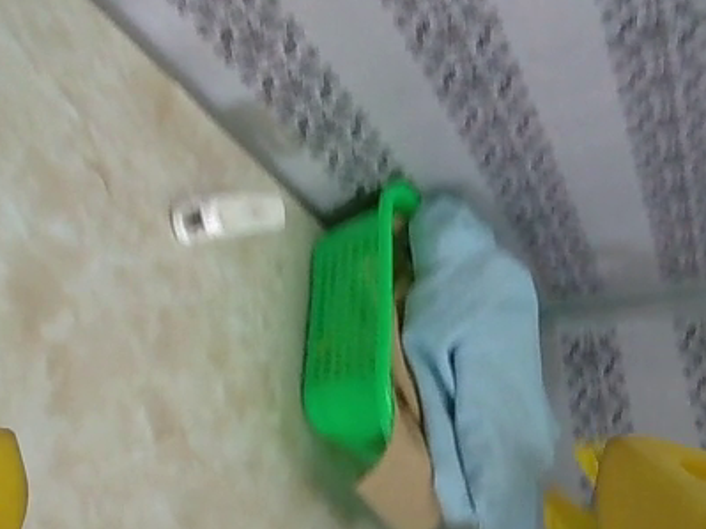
Q1. how far away is the point at (459,446) from the trousers at (485,368)
1: 12.6 cm
2: 20.5 cm
3: 4.8 cm
4: 7.7 cm
A1. 4

Q2. Which lies at the greater depth: the point at (269,38) or the point at (459,446)?
1: the point at (459,446)
2: the point at (269,38)
A2. 1

Q3. The trousers at (485,368) — depth?
1: 34.3 cm
2: 18.4 cm
3: 63.9 cm
A3. 3

Q4. Any idea how far the point at (452,513) is from the point at (425,234)?
1: 14.3 cm
2: 24.0 cm
3: 40.5 cm
A4. 2

Q5. distance from camera to the point at (611,524)?
1: 9.6 cm
2: 20.7 cm
3: 44.5 cm
4: 95.6 cm
A5. 1

Q6. How far is the point at (452,513) from me, looking through this camera?
1: 57.8 cm
2: 28.2 cm
A6. 1

Q7. Length of the straight line joining the point at (521,301) and the point at (611,524)?
1: 100.2 cm
2: 37.7 cm
3: 61.5 cm
A7. 3

